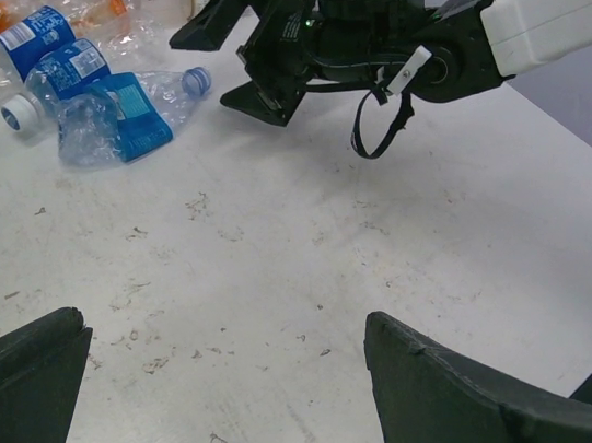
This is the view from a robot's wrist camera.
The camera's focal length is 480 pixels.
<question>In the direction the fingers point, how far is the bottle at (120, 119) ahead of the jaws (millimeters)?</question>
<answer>348</answer>
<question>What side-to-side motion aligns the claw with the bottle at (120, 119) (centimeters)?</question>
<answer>12.3 to the left</answer>
